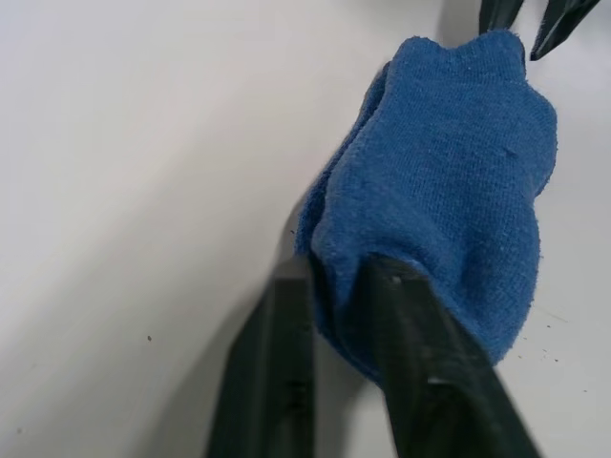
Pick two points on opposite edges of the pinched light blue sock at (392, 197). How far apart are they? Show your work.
Actual span ≈ 6.5 cm
Opposite edges: (314, 185), (535, 220)
Span in pixels = √((535 - 314)² + (220 - 185)²) = 224 px
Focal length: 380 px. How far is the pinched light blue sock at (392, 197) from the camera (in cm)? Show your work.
Distance = focal length · actual span / span in pixels = 380 · 6.5 / 224 = 11.0 cm
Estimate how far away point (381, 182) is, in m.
0.107
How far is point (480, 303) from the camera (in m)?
0.094
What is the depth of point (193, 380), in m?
0.098
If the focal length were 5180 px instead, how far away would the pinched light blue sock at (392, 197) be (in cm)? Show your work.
Distance = focal length · actual span / span in pixels = 5180 · 6.5 / 224 = 150.3 cm
